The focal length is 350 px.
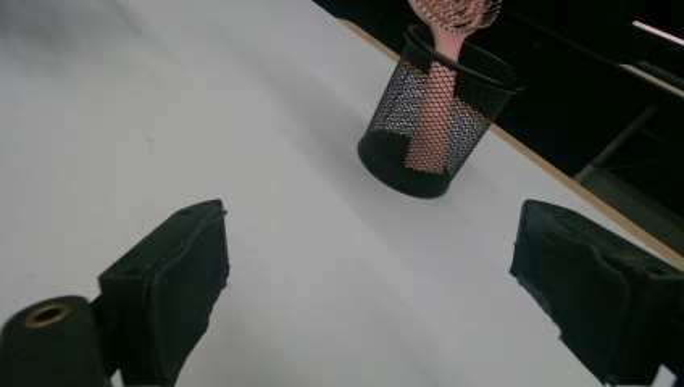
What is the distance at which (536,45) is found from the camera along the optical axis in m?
1.73

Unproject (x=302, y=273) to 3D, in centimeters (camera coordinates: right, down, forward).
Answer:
(-2.0, 4.1, 17.8)

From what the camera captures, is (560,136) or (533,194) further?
(560,136)

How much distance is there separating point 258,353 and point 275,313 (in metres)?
0.02

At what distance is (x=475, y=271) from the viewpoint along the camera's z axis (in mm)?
226

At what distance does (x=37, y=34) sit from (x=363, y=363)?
316mm

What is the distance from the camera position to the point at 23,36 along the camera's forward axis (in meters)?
0.25

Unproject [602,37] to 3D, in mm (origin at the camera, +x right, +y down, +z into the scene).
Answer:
(1150, -684, 1531)

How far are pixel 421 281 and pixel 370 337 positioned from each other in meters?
0.05

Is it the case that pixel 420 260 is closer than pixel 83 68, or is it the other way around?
pixel 420 260

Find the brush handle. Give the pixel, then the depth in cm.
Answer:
(433, 121), 23.6 cm

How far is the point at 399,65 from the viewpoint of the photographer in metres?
0.25

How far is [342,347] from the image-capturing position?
156 millimetres

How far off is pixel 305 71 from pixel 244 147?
0.17 meters

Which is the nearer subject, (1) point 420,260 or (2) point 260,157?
(1) point 420,260

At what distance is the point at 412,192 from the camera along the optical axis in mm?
264

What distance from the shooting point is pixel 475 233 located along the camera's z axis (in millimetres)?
259

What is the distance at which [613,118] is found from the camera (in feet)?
5.14
